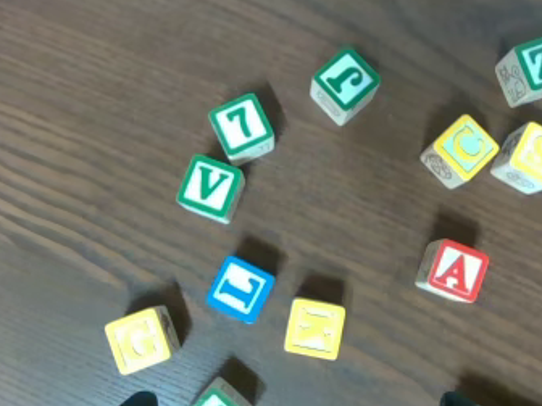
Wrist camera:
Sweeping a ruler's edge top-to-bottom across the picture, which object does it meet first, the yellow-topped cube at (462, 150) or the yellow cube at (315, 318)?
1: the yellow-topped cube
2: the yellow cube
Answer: 1: the yellow-topped cube
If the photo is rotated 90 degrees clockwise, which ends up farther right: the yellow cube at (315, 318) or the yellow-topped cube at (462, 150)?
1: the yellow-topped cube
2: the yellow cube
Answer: 1: the yellow-topped cube
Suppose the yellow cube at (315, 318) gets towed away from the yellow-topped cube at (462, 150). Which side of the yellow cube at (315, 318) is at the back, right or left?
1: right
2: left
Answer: 1: right
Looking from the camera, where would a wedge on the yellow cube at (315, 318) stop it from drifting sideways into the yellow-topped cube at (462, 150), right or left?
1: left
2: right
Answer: 2: right
